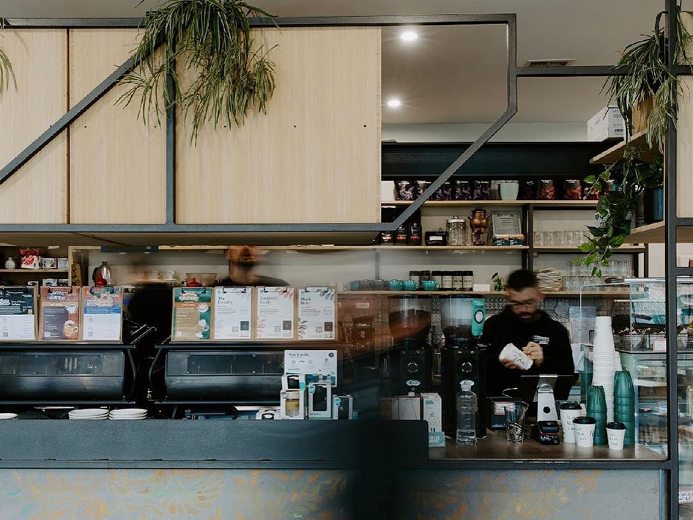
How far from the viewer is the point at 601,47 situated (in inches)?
171

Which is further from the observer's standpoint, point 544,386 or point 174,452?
point 544,386

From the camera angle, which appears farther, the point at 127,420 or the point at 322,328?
the point at 322,328

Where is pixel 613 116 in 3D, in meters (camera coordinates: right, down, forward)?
(1.23, -0.66, 3.17)

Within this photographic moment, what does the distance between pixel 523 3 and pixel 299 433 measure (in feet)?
8.32

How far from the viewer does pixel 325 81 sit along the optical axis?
106 inches

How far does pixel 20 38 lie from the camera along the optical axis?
2646mm

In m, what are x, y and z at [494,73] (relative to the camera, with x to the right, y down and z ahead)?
(1.04, -1.31, 4.79)

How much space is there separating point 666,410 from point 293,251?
3964mm

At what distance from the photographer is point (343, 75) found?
2682 mm

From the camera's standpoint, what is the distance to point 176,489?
2.52m

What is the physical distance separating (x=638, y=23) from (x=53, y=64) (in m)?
3.17

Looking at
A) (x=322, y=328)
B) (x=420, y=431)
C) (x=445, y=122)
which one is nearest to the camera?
(x=420, y=431)

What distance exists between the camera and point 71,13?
3.68 metres

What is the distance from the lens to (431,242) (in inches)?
234

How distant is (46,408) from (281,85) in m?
1.79

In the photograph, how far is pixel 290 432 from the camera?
2.54 metres

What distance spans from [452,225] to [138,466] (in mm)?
4013

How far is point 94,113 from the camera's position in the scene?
2.65 metres

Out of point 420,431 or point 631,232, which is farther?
point 631,232

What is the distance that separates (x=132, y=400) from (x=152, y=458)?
0.46m

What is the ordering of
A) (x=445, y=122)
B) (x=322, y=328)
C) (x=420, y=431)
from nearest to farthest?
(x=420, y=431), (x=322, y=328), (x=445, y=122)

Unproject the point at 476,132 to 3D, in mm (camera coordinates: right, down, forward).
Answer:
(1215, -1188, 6366)
